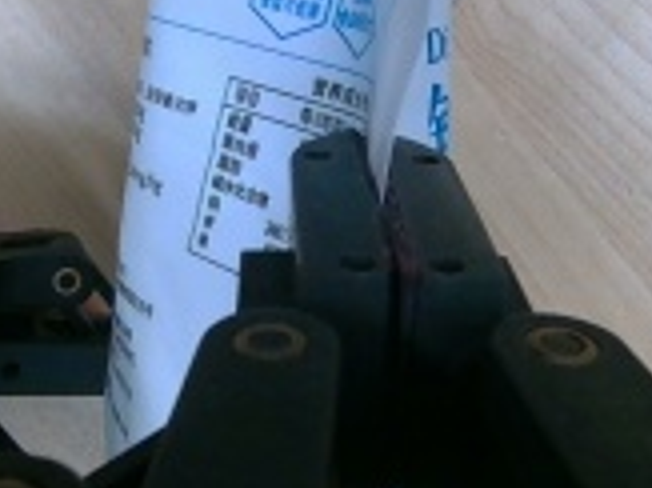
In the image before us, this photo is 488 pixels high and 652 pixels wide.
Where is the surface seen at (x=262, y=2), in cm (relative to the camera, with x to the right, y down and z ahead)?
(-1.0, -3.9, 13.6)

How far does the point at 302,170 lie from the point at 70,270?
6.8 cm

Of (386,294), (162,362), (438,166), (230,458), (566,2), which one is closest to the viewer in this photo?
(230,458)

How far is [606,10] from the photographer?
10.05 inches

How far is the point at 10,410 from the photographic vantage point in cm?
27.4

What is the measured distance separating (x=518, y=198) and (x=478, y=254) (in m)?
0.184

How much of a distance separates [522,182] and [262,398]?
20.9 centimetres

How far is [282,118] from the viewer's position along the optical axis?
5.49 inches

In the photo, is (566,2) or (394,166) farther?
(566,2)

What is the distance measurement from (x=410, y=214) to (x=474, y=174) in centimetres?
17.4

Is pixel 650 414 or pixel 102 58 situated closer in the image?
pixel 650 414

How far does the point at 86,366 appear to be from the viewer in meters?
0.155

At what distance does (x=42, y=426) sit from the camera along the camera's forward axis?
0.900 ft

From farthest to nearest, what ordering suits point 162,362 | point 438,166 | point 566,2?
point 566,2, point 162,362, point 438,166

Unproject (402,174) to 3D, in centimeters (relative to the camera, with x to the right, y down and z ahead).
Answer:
(0.9, -0.9, 10.6)

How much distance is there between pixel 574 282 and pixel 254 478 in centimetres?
22.5

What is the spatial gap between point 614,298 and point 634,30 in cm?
8.1

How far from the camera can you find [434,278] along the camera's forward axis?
0.268 feet

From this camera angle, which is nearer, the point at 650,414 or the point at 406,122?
the point at 650,414

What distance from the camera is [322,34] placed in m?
0.134

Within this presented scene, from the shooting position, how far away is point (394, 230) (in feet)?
0.304

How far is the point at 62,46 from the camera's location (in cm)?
25.4

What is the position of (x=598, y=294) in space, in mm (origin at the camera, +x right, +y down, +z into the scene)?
(82, 15, 270)
